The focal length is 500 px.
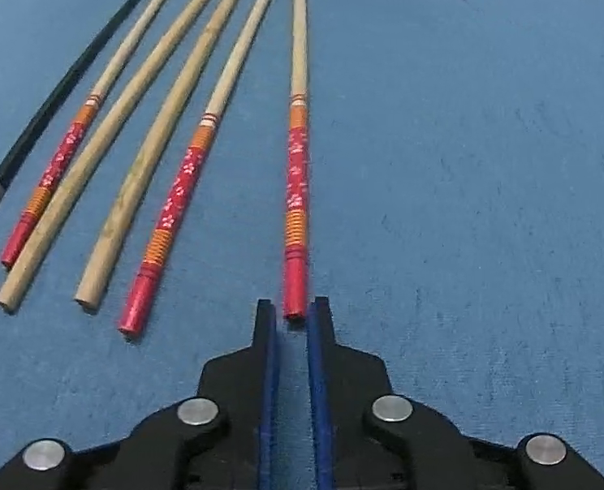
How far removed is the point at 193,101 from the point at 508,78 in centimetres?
12.8

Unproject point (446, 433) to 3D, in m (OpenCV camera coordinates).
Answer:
(0.023, 0.030, 0.073)

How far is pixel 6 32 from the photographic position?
28.0 cm

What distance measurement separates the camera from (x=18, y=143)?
19.4 centimetres

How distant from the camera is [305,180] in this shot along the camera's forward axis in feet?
0.52

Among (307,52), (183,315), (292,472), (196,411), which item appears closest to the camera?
(196,411)

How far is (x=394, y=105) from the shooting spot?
176mm

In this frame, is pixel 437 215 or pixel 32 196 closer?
pixel 437 215

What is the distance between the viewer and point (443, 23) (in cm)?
20.4

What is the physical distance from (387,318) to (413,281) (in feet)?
0.04

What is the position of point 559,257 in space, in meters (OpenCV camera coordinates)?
(0.075, 0.005, 0.132)

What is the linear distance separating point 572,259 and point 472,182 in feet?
0.13

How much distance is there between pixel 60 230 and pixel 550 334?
16.2cm

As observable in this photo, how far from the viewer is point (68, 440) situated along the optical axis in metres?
0.12

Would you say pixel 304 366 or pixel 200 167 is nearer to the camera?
pixel 304 366

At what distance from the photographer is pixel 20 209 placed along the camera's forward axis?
6.91 inches

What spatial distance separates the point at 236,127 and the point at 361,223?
0.213 feet

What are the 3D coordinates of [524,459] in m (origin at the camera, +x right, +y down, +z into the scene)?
(0.034, 0.034, 0.066)

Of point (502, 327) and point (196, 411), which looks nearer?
point (196, 411)

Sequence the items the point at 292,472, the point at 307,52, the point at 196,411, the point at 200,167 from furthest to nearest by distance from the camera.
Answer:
the point at 307,52
the point at 200,167
the point at 292,472
the point at 196,411

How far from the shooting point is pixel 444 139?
164 millimetres

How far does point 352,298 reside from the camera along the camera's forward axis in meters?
0.14

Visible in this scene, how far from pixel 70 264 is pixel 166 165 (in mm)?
51
